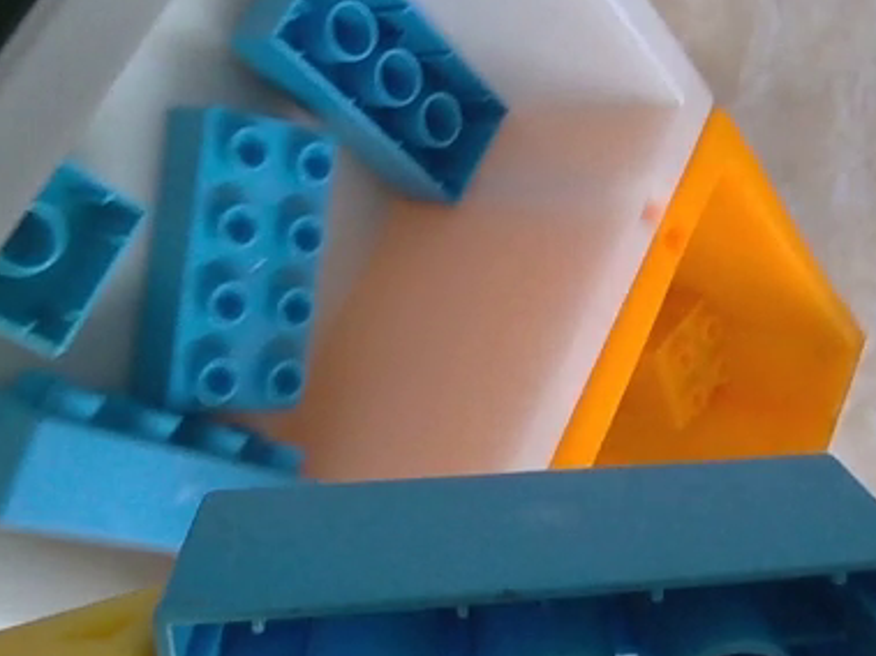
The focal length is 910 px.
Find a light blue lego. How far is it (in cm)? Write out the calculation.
Location: (38, 292)
Edge pixels: (8, 336), (102, 185)
Span in the image = √((102 - 8)² + (336 - 185)²) = 178 px
True span ≈ 3.2 cm
Depth = focal length · true span / span in the image = 910 · 3.2 / 178 = 16.4 cm
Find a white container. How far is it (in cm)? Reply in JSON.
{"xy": [454, 361], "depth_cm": 20.2}
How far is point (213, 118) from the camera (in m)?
0.185
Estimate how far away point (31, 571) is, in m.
0.186
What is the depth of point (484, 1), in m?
0.199
